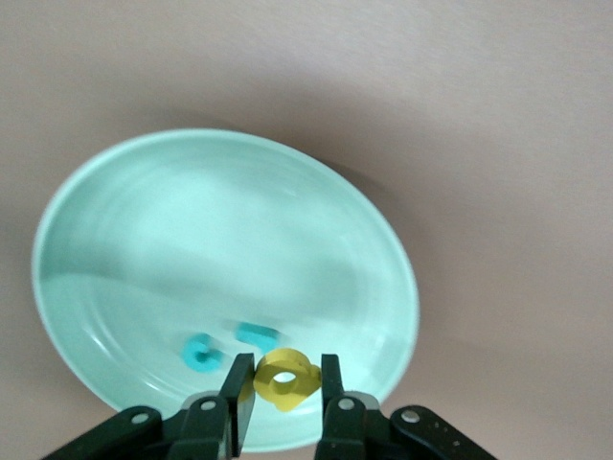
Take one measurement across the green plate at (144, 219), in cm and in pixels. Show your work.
True size: about 18.6 cm
Opposite edges: (32, 283), (406, 256)
Size in the image = sqrt((406 - 32)^2 + (283 - 256)^2) = 375 px
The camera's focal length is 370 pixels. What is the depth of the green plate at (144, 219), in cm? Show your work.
Depth = focal length * true size / size in the image = 370 * 18.6 / 375 = 18.4 cm
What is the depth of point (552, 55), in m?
0.158
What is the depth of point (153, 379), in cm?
23.3
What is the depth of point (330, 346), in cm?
22.2
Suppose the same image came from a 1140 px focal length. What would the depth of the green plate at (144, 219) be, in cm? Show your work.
Depth = focal length * true size / size in the image = 1140 * 18.6 / 375 = 56.5 cm
